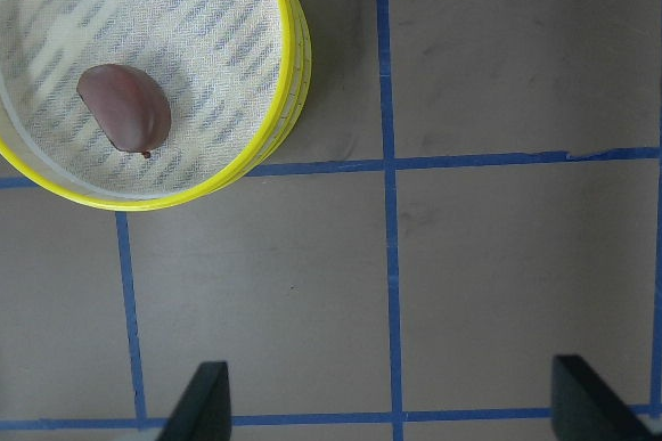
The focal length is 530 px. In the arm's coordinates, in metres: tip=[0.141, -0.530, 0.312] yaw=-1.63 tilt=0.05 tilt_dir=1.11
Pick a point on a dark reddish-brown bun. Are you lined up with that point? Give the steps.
Dark reddish-brown bun: pixel (124, 107)
Spot straight below the gripper: (376, 213)
Gap right in the image: about -0.166 m
Gap up in the image: about 0.090 m
Image right, in the arm's axes = (cos(yaw), sin(yaw)) = (cos(-1.63), sin(-1.63)) = (-0.059, -0.998)
Image up, in the arm's axes = (-sin(yaw), cos(yaw)) = (0.998, -0.059)
Move = gap right * image right + gap up * image up = -0.166 * (-0.059, -0.998) + 0.090 * (0.998, -0.059) = (0.100, 0.160) m
New position = tip + move = (0.141, -0.530) + (0.100, 0.160) = (0.241, -0.370) m
Distance to move = sqrt(0.100^2 + 0.160^2) = 0.189 m
Lined up (within 0.02 m)? 0.189 >= 0.02, so no
